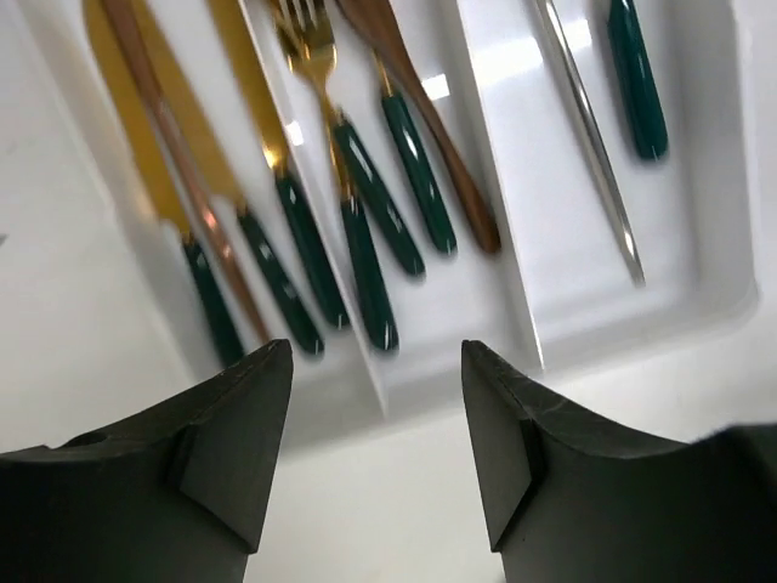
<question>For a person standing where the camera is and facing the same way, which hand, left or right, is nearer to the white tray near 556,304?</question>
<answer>right</answer>
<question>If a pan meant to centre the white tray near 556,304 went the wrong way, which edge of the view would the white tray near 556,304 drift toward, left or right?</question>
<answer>right</answer>
